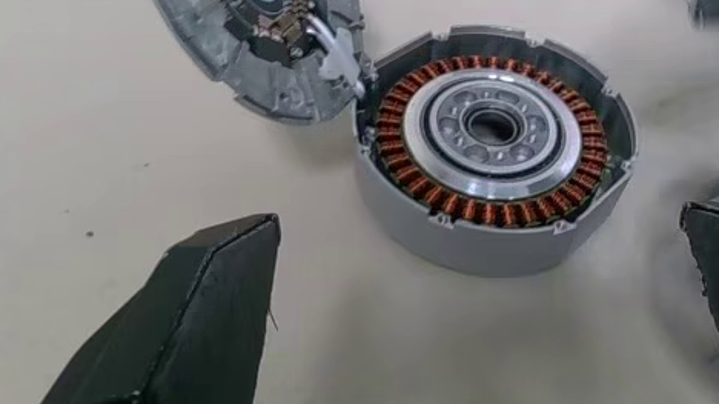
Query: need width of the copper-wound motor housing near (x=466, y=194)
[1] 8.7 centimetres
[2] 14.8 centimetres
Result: 1
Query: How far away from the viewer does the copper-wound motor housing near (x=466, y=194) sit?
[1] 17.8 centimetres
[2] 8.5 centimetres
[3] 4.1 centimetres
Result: 1
